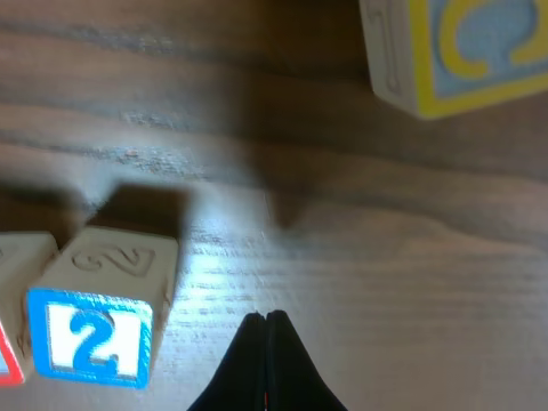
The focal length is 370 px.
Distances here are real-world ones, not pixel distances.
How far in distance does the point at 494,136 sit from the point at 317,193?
0.165 feet

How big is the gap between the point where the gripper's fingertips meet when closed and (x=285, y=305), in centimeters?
3.0

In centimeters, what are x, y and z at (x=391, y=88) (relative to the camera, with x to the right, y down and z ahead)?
(2.6, -2.6, 8.4)

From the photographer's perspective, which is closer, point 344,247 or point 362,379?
point 344,247

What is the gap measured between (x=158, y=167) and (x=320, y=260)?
0.185 ft

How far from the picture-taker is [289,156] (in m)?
0.10

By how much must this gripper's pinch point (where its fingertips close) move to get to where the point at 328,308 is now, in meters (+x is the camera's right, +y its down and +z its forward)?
(0.022, 0.000, 0.030)

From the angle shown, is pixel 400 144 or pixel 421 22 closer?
pixel 421 22

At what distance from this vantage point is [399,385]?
141 mm

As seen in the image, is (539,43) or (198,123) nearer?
(539,43)

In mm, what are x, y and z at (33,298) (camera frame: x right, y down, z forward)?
(-56, 22, 84)

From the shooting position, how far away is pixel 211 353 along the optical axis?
0.433ft

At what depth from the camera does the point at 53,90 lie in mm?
93

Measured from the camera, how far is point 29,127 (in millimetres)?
96

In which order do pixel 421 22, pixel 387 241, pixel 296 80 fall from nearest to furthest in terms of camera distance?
pixel 421 22 → pixel 296 80 → pixel 387 241

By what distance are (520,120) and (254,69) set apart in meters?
0.07

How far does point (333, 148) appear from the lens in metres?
0.10

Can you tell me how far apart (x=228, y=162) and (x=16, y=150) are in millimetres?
59

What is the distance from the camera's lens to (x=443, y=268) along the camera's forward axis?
0.12 metres

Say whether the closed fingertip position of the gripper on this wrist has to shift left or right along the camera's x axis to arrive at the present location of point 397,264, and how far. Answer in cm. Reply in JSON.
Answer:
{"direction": "right", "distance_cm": 4.3}

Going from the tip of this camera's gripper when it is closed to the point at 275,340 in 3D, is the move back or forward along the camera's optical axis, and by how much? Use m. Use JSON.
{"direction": "back", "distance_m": 0.018}

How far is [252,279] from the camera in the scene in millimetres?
119

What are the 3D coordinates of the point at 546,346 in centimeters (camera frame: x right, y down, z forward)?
(9.7, 5.0, 13.5)

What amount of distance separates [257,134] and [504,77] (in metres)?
0.06

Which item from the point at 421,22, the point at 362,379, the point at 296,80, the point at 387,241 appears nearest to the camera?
the point at 421,22

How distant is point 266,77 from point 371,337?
0.09m

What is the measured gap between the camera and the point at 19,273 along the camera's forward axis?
94 millimetres
